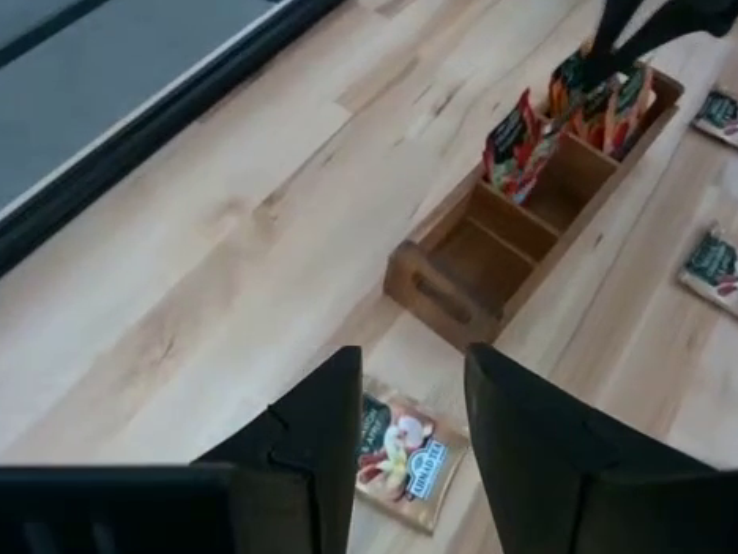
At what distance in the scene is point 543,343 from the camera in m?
0.332

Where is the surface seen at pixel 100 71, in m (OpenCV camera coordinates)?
(-0.840, -0.641, 1.592)

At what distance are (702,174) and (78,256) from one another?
473 mm

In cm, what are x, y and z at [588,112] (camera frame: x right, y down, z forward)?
(15.3, -11.4, 35.3)

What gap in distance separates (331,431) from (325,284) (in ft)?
0.909

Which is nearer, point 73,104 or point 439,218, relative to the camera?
point 439,218

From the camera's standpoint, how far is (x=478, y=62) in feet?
1.492

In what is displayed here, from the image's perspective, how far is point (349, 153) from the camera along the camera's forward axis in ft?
1.306

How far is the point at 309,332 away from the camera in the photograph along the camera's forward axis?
12.93 inches

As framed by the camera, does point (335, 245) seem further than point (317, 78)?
No

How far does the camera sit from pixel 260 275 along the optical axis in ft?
1.134

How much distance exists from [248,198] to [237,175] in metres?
0.022

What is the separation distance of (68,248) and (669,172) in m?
0.453

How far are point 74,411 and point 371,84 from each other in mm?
328

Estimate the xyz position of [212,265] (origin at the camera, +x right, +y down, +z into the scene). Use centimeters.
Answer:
(-10.6, -0.7, 34.7)

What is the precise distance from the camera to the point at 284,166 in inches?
15.32

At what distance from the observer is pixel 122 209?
0.364 meters

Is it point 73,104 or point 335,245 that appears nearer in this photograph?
point 335,245

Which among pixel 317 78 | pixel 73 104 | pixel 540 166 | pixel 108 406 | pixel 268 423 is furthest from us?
pixel 73 104

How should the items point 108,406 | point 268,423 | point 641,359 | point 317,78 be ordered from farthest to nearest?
1. point 317,78
2. point 641,359
3. point 108,406
4. point 268,423

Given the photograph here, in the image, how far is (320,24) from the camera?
0.467 meters

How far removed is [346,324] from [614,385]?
175mm

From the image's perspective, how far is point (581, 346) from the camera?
0.332 metres
